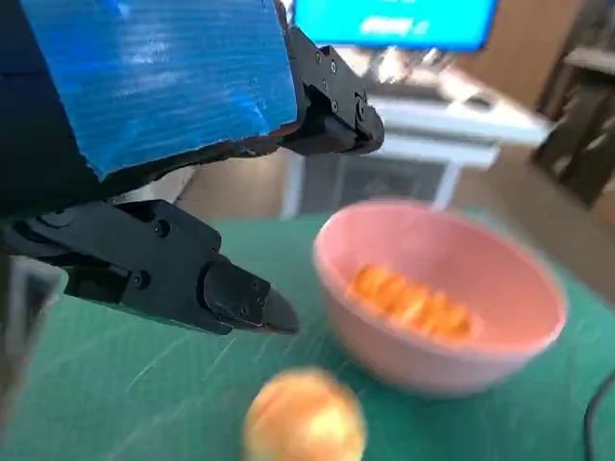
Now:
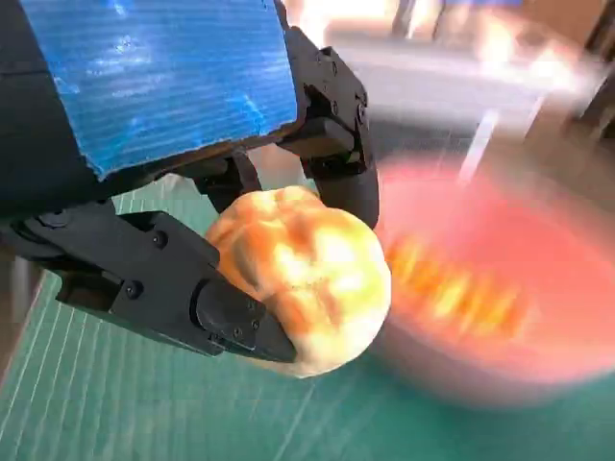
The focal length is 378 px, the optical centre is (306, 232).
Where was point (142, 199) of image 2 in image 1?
hidden
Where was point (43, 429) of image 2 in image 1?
[60, 433]
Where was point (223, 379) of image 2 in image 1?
[222, 389]
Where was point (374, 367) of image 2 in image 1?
[356, 377]
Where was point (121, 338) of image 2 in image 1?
[127, 355]
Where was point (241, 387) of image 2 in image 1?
[238, 395]
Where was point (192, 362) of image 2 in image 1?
[193, 374]
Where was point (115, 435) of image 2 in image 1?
[126, 437]
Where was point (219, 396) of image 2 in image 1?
[219, 403]
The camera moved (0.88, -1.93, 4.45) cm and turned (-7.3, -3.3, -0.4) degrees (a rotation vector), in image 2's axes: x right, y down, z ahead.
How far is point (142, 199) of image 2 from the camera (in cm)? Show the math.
Same point in image 1: hidden, so can't triangulate
Depth ≈ 39.8 cm
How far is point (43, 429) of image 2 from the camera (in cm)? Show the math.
Same point in image 1: (60, 433)
Lens distortion: small
Without the rotation = (60, 433) rotated by (7.3, 3.3, 0.4) degrees = (101, 368)
Disparity in y = 368 - 429 = -61 px
Pixels from centre = 368 - 232 = 136 px
Depth = (focal length × move down - pixels from centre × move ahead) / disparity = (378 × (-1.93) - 136 × 4.45) / (-61) = (-729.54 - 605.2) / (-61) = -1334.74 / (-61) = 21.9 cm
